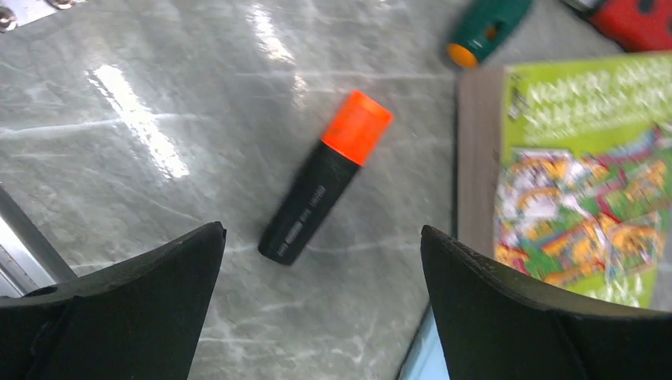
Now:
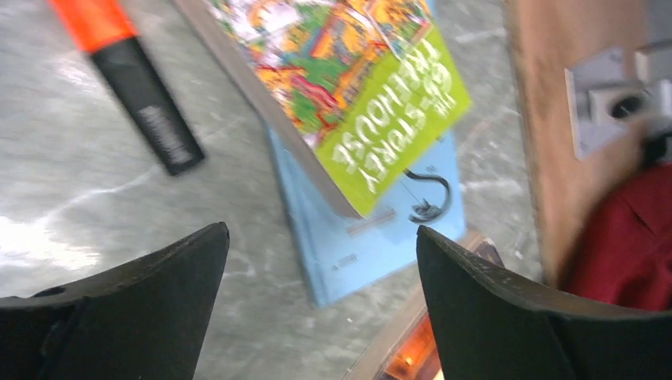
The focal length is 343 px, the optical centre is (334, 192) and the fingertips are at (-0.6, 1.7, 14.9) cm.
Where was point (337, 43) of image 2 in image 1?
[568, 248]
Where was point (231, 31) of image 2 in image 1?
[499, 206]
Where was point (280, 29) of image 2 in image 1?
[534, 217]
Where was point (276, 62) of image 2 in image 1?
[512, 242]
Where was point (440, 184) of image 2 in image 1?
out of view
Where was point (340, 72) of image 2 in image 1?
[552, 271]
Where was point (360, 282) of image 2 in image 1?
out of view
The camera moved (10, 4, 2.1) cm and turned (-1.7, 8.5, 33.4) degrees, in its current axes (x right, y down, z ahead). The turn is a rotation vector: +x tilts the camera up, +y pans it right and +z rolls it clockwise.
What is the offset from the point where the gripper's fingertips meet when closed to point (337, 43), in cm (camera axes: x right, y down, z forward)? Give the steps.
Same point in image 1: (568, 248)
Lens distortion: small
Corrected for the turn = (568, 248) rotated by (1.7, -8.5, -33.4) degrees = (493, 121)
Parallax in x = 493 - 337 = 156 px
Pixels from centre = 493 - 334 = 159 px
Depth = (focal length * move right - pixels from centre * move ahead) / parallax = (343 * 10 - 159 * 2.1) / 156 = (3430 - 333.9) / 156 = 3096.1 / 156 = 19.8 cm
Right of the camera = (x - centre x) * depth / focal length = (337 - 334) * 19.8 / 343 = 0.2 cm
Down from the camera = (y - centre y) * depth / focal length = (43 - 192) * 19.8 / 343 = -8.6 cm
From the fingertips = (right, down, depth) - fingertips = (0.2, -8.6, 19.8) - (-0.6, 1.7, 14.9) = (0.8, -10.3, 4.9) cm
Between the fingers? no
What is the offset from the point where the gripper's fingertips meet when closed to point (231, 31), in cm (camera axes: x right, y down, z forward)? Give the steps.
Same point in image 1: (499, 206)
Lens distortion: small
Corrected for the turn = (499, 206) rotated by (1.7, -8.5, -33.4) degrees = (422, 122)
Parallax in x = 422 - 231 = 191 px
Pixels from centre = 422 - 334 = 88 px
Depth = (focal length * move right - pixels from centre * move ahead) / parallax = (343 * 10 - 88 * 2.1) / 191 = (3430 - 184.8) / 191 = 3245.2 / 191 = 17.0 cm
Right of the camera: about -5.2 cm
Down from the camera: about -8.1 cm
From the fingertips = (right, down, depth) - fingertips = (-5.2, -8.1, 17.0) - (-0.6, 1.7, 14.9) = (-4.6, -9.8, 2.1) cm
Between the fingers? no
